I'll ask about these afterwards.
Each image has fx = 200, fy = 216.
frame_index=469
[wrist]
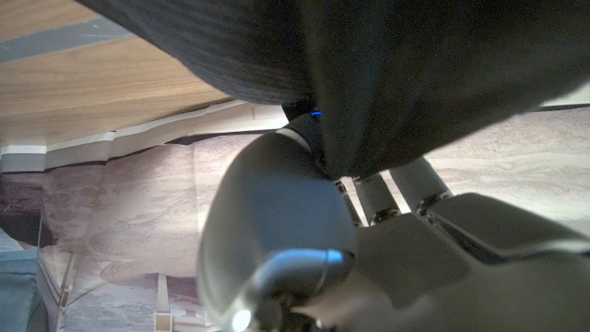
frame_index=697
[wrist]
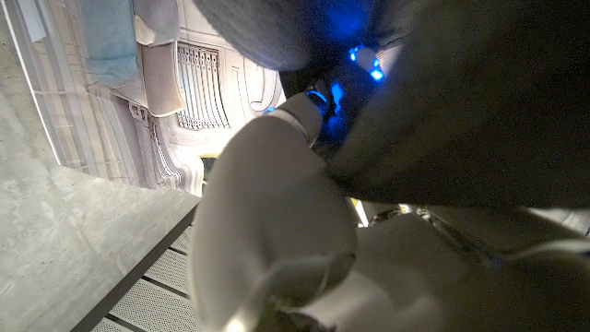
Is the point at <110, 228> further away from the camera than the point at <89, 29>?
Yes

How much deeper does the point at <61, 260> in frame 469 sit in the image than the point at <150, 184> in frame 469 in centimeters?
5.8

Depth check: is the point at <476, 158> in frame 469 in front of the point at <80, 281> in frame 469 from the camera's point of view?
Yes

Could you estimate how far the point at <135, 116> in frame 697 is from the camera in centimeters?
65.2

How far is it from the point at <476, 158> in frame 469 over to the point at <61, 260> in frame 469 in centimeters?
62.6

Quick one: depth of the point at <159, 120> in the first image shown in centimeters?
33.1

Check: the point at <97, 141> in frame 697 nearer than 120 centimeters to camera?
Yes

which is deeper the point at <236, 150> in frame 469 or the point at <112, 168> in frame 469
point at <112, 168> in frame 469

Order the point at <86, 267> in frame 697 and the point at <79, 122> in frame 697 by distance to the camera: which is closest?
point at <79, 122> in frame 697

